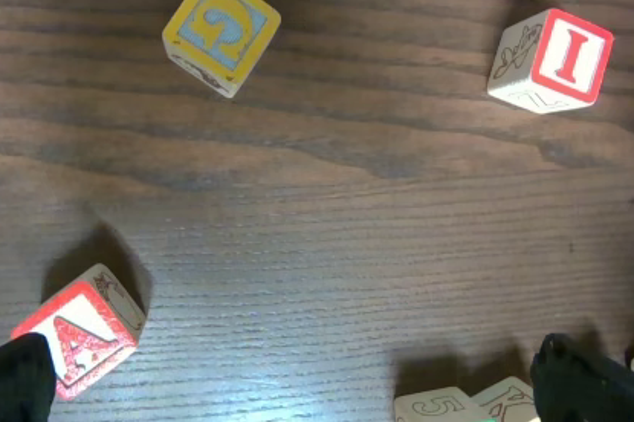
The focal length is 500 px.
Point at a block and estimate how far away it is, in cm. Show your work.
Location: (222, 26)
Endpoints: (180, 5), (258, 58)
Size in the image = √((258 - 180)² + (58 - 5)²) = 94 px
Physical size ≈ 3.1 cm
Depth = focal length × physical size / size in the image = 500 × 3.1 / 94 = 16.5 cm
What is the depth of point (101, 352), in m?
0.162
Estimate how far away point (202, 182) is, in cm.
19.7
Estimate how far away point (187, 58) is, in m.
0.168
